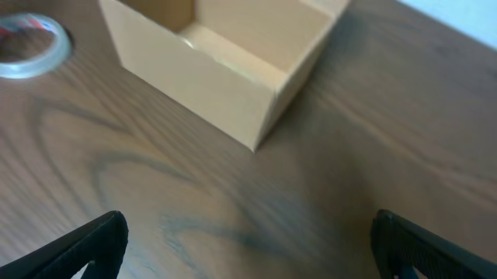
[request] Seen from the wrist camera, if the arm fetches the tape roll at column 25, row 69 and brings it back to the gripper's starting point, is the trip out a move to the left?
[reply] yes
[request] Is a right pan the correct fix for the tape roll at column 25, row 69 being off-centre?
[reply] no
